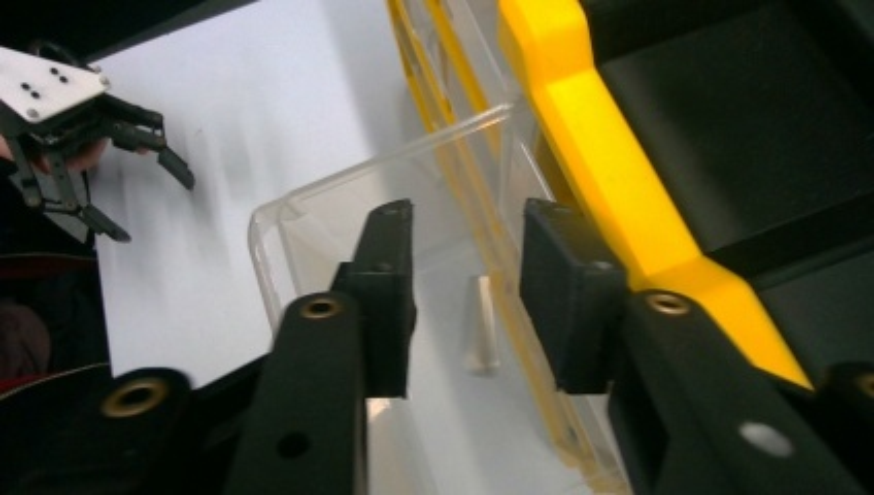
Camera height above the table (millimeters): 402
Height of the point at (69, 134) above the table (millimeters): 119
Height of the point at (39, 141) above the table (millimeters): 130
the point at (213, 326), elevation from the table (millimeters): 0
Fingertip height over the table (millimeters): 293
